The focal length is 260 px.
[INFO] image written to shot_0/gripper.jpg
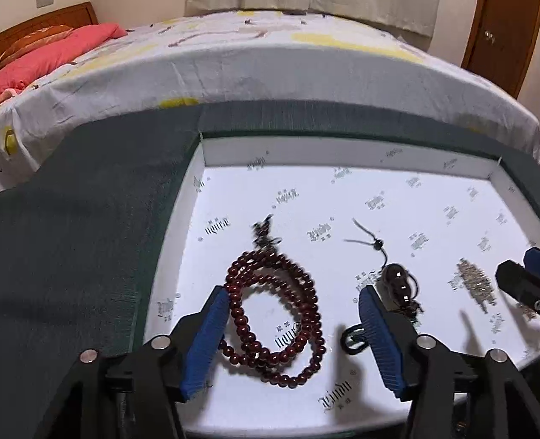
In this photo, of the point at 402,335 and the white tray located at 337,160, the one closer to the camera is the point at 402,335.
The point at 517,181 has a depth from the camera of 0.187m.
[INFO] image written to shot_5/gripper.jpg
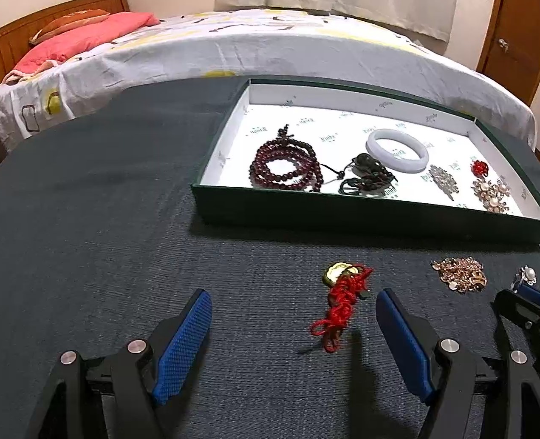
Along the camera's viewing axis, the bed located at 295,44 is 0.441m out.
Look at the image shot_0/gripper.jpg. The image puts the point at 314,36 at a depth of 0.445m.
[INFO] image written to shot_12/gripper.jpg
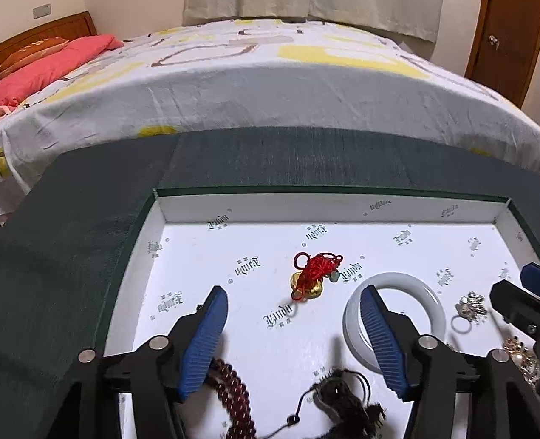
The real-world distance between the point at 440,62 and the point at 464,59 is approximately 0.235m.
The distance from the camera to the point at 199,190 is 0.190m.
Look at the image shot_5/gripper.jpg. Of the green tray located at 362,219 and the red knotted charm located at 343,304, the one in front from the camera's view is the red knotted charm.
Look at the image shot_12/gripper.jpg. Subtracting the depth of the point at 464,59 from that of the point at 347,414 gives -1.200m.
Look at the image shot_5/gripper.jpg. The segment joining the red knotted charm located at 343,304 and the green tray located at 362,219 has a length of 0.058m.
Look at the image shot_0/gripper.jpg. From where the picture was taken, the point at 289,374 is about 0.117m away.
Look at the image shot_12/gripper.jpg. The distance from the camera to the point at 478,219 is 0.198m.
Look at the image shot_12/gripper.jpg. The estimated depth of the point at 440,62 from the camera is 1.370m.
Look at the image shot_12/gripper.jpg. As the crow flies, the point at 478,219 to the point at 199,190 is 0.256m.
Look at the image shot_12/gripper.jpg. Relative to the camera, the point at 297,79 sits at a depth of 0.339m.
